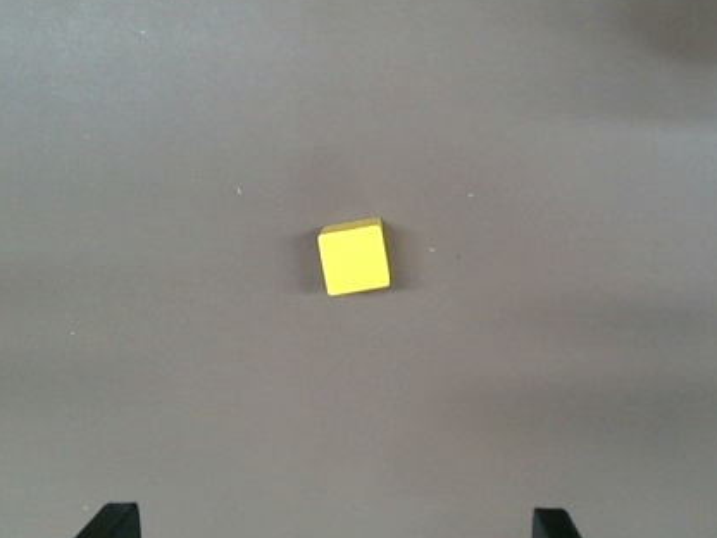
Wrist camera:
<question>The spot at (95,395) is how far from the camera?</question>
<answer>Looks like 59.9 cm.</answer>
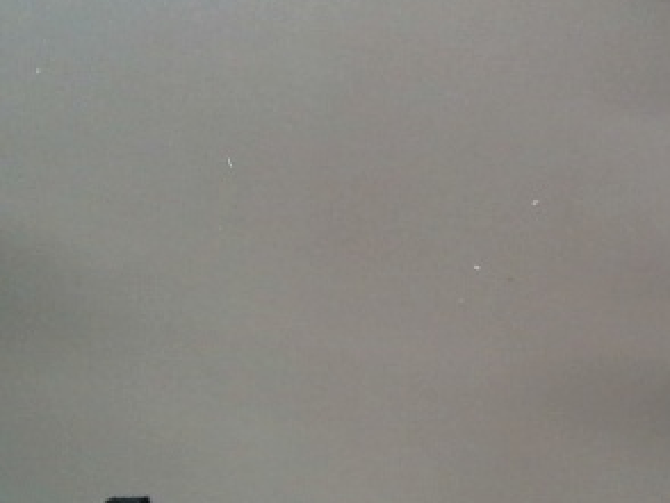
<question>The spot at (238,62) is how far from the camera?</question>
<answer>Looks like 54.6 cm.</answer>
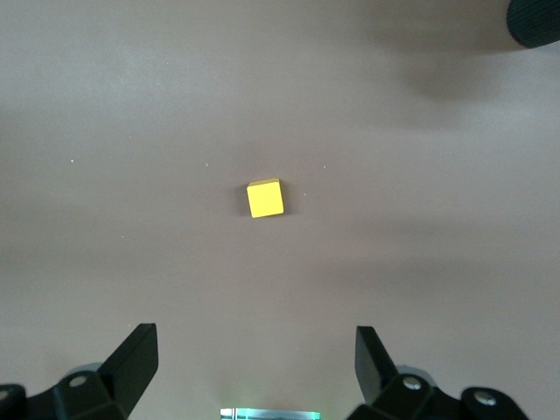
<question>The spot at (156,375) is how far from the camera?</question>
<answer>Looks like 64.1 cm.</answer>
